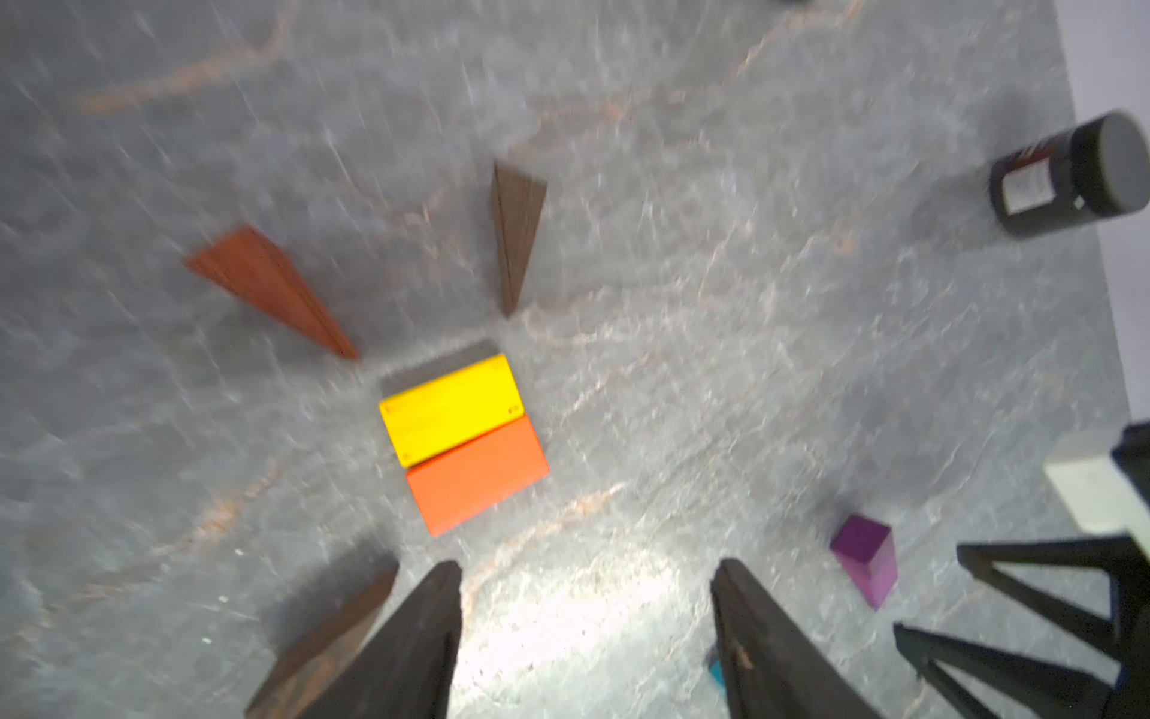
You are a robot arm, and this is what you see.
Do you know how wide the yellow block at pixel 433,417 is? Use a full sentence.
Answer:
From the image, the width of the yellow block at pixel 433,417 is estimated at 1.2 in.
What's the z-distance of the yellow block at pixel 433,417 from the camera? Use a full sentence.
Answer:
From the viewpoint of this photo, the yellow block at pixel 433,417 is 7.3 in away.
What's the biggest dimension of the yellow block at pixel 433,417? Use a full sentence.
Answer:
In the real world, the longest dimension of the yellow block at pixel 433,417 is about 2.3 in.
